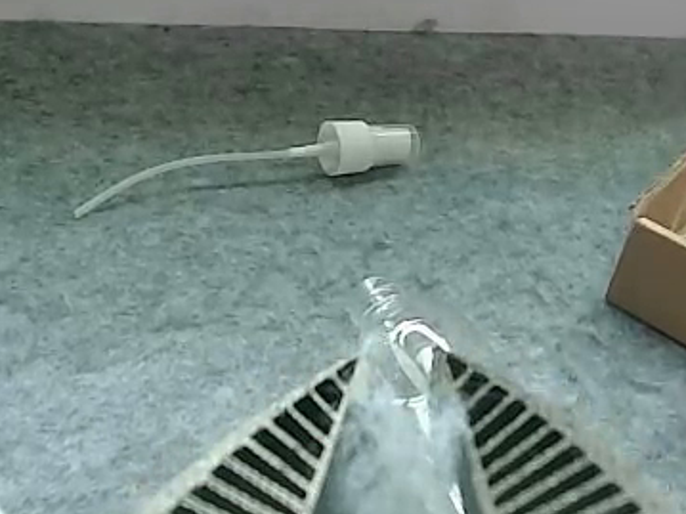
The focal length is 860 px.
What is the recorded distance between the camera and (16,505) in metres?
0.236

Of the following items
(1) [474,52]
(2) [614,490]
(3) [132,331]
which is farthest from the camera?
(1) [474,52]

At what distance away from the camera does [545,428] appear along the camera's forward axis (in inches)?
4.31

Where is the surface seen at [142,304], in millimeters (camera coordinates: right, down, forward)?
(-67, 16, 299)

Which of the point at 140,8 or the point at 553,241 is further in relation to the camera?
the point at 140,8

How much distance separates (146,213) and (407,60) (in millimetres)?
192

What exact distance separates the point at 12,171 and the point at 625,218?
0.257m

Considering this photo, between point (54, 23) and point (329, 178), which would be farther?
point (54, 23)

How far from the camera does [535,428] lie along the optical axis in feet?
0.367

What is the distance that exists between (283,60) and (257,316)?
0.188m

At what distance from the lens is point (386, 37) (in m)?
0.485

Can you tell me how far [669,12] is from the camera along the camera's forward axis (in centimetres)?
54.1

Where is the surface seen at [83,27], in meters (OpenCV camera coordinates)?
(-0.128, -0.114, 0.443)

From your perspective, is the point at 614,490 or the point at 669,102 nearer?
the point at 614,490

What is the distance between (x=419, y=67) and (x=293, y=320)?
0.691 ft

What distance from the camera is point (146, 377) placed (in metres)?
0.275

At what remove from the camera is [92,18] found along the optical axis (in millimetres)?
449

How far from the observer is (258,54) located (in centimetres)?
44.7

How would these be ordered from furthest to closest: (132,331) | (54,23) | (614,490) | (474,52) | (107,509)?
(474,52) → (54,23) → (132,331) → (107,509) → (614,490)

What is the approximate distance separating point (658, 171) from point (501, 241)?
0.381 ft

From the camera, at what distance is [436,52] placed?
1.574 feet

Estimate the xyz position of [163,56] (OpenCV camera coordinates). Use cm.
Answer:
(-8.8, -9.8, 43.3)

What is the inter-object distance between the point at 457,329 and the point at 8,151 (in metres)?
0.191
